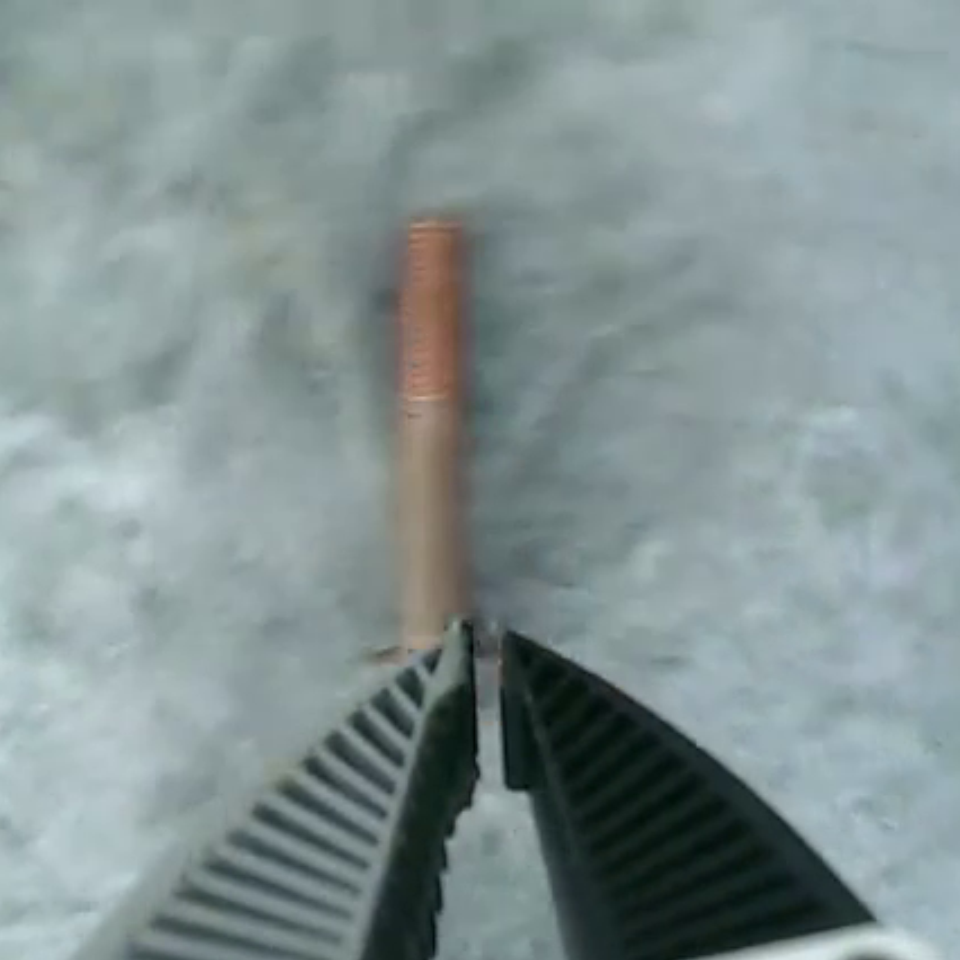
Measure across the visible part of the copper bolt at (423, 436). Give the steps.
True span ≈ 1.0 cm
Edges: (397, 437), (465, 436)
Span in the image = sqrt((465 - 397)^2 + (437 - 436)^2) = 68 px
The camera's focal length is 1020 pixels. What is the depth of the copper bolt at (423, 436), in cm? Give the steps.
Depth = focal length * true span / span in the image = 1020 * 1.0 / 68 = 15.0 cm
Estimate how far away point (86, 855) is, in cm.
16.9
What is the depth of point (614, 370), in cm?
15.1
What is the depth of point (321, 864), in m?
0.09
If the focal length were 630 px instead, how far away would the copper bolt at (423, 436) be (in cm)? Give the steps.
Depth = focal length * true span / span in the image = 630 * 1.0 / 68 = 9.3 cm
